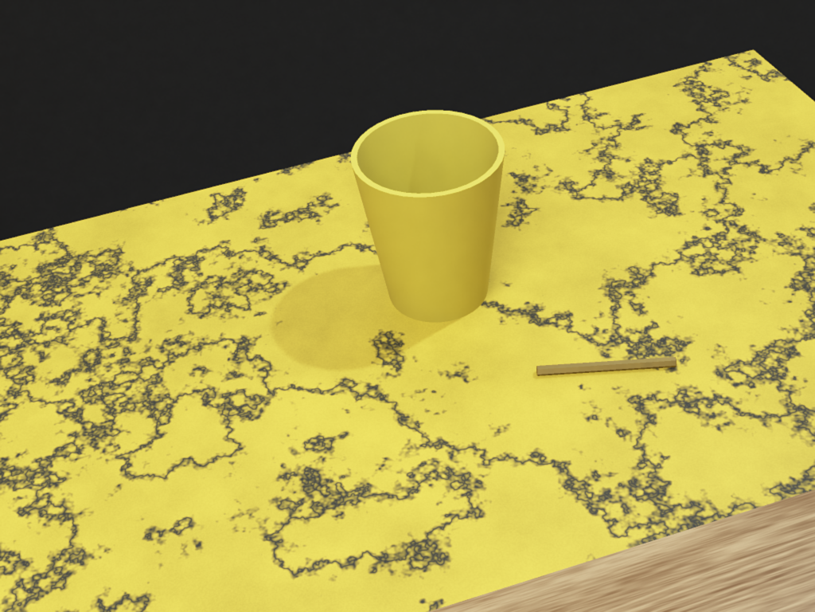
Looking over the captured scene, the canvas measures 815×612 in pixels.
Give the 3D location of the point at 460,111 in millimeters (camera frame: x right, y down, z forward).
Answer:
(108, -399, 2533)

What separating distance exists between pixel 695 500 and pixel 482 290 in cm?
16.3

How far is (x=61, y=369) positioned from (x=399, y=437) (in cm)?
18.5

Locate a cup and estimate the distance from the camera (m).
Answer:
(437,227), 0.589 m

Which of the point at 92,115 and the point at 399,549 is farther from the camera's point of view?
the point at 92,115

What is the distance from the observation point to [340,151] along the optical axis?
8.059 feet

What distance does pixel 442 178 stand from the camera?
648 mm

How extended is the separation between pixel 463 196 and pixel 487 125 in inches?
2.17

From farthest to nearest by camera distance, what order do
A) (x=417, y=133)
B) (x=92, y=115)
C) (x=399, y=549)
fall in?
(x=92, y=115) > (x=417, y=133) > (x=399, y=549)

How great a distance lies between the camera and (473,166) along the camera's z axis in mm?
635

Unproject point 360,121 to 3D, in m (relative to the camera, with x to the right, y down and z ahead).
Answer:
(-0.097, -0.378, 2.533)

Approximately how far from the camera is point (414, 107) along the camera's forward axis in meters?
2.56

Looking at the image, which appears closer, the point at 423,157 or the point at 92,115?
the point at 423,157

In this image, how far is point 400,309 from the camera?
0.65 m

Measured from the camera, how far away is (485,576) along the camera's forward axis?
0.52 m

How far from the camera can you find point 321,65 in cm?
271.8

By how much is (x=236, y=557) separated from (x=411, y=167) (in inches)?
8.83

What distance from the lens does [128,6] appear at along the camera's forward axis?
300.8 centimetres
